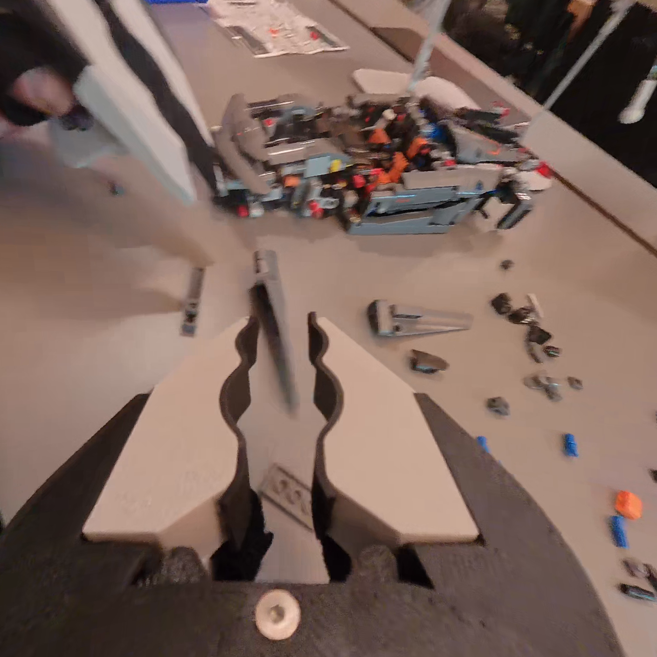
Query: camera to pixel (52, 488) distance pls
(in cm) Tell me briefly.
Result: Measured from the camera, pixel (52, 488) is 6.2 centimeters away.
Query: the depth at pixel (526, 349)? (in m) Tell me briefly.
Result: Pixel (526, 349) sits 0.290 meters from the camera.
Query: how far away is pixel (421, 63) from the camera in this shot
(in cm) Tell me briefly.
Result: The depth of pixel (421, 63) is 46.8 centimeters.
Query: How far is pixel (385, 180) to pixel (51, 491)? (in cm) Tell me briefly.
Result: The segment joining pixel (385, 180) and pixel (51, 491) has a length of 30.6 centimeters.
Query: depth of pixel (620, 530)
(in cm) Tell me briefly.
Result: The range from the camera to pixel (620, 530) is 21.8 centimeters.
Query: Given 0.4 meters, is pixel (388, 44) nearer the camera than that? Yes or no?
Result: No.
